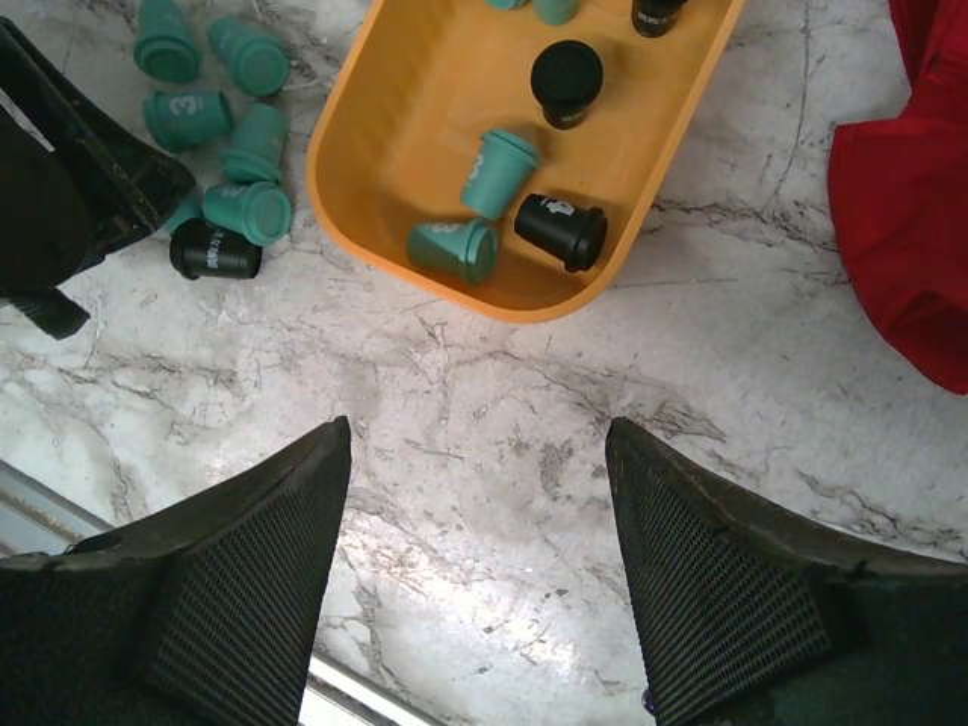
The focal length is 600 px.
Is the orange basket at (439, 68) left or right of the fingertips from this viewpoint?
left
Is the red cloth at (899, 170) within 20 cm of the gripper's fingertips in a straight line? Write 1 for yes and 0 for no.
0
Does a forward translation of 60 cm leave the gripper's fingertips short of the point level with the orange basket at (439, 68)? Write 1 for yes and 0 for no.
0
